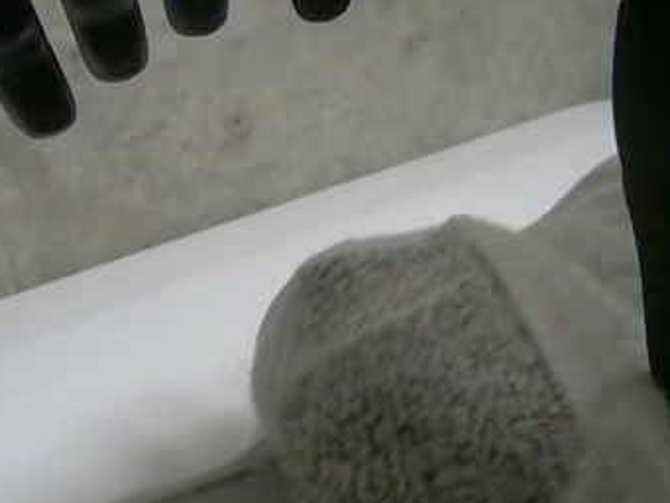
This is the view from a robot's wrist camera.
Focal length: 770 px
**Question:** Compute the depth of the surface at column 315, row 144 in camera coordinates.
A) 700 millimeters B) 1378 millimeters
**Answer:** A) 700 millimeters

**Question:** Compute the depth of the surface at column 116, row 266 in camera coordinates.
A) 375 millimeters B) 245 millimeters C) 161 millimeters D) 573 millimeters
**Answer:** D) 573 millimeters

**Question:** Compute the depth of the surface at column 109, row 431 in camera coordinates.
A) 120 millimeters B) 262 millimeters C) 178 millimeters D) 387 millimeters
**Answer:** B) 262 millimeters

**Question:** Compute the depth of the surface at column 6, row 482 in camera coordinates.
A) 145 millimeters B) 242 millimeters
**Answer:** B) 242 millimeters

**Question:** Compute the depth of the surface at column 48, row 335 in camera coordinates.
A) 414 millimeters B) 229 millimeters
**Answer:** A) 414 millimeters

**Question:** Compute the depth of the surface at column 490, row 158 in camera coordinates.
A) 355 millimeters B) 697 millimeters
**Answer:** B) 697 millimeters

